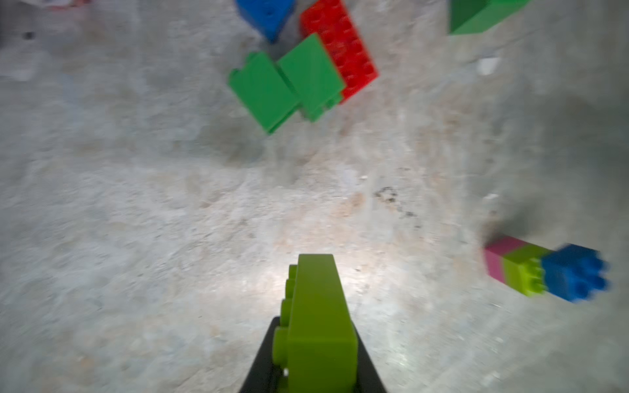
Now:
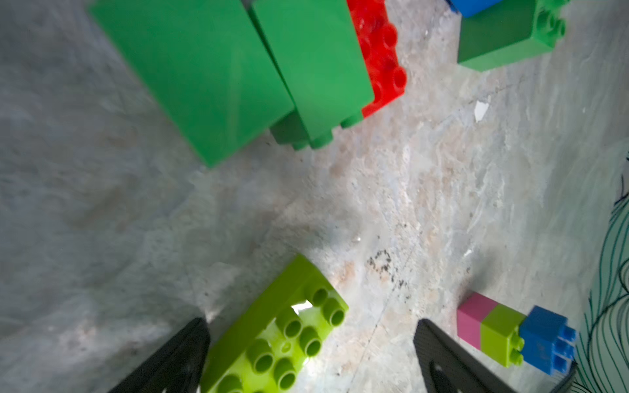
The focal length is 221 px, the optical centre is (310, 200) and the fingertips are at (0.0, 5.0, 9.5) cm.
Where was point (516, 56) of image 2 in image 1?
[503, 13]
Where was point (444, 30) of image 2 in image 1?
[430, 14]
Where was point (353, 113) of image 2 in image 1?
[330, 98]
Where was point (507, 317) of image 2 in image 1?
[529, 252]
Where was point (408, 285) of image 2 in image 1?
[417, 216]
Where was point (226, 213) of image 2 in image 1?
[280, 160]
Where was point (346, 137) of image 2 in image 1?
[348, 110]
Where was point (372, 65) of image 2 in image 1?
[349, 66]
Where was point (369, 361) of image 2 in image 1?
[384, 268]
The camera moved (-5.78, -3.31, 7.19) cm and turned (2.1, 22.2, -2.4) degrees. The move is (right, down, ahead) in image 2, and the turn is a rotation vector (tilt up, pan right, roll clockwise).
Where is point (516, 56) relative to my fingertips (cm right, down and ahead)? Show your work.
Same point in image 1: (503, 13)
Lens distortion: small
Corrected for the turn = (503, 13) rotated by (-2.1, -22.2, 2.4) degrees = (388, 67)
Shift in x = 388 − 516 = -128 px
Pixels from centre = 388 − 310 = 78 px
Depth = (focal length × move right − pixels from centre × move ahead) ÷ shift = (221 × (-5.78) − 78 × 7.19) ÷ (-128) = (-1277.38 − 560.82) ÷ (-128) = -1838.2 ÷ (-128) = 14.4 cm
Right of the camera ≈ 13.5 cm
Down from the camera ≈ -8.9 cm
Offset = (right, down, depth) − fingertips = (13.5, -8.9, 14.4) − (0.0, 5.0, 9.5) = (13.5, -13.9, 4.9) cm
Between the fingers? no
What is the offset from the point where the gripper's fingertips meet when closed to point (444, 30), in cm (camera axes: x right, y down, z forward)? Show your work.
Same point in image 1: (430, 14)
Lens distortion: small
Corrected for the turn = (430, 14) rotated by (-2.1, -22.2, 2.4) degrees = (339, 51)
Shift in x = 339 − 444 = -105 px
Pixels from centre = 339 − 310 = 29 px
Depth = (focal length × move right − pixels from centre × move ahead) ÷ shift = (221 × (-5.78) − 29 × 7.19) ÷ (-105) = (-1277.38 − 208.51) ÷ (-105) = -1485.89 ÷ (-105) = 14.2 cm
Right of the camera ≈ 8.6 cm
Down from the camera ≈ -10.2 cm
Offset = (right, down, depth) − fingertips = (8.6, -10.2, 14.2) − (0.0, 5.0, 9.5) = (8.6, -15.2, 4.7) cm
Between the fingers? no
